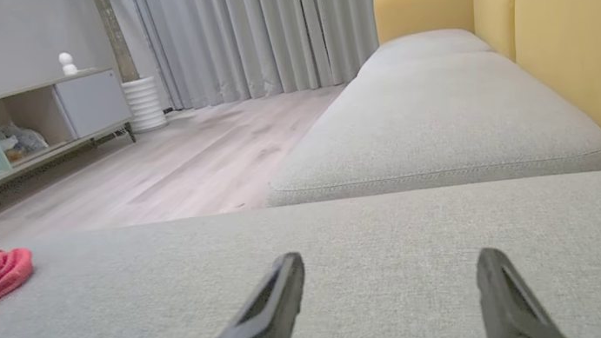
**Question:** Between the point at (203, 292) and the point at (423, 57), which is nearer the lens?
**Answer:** the point at (203, 292)

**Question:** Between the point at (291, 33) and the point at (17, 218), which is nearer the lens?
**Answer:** the point at (17, 218)

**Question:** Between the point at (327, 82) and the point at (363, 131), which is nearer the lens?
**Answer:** the point at (363, 131)

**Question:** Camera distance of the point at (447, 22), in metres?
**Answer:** 2.67 metres

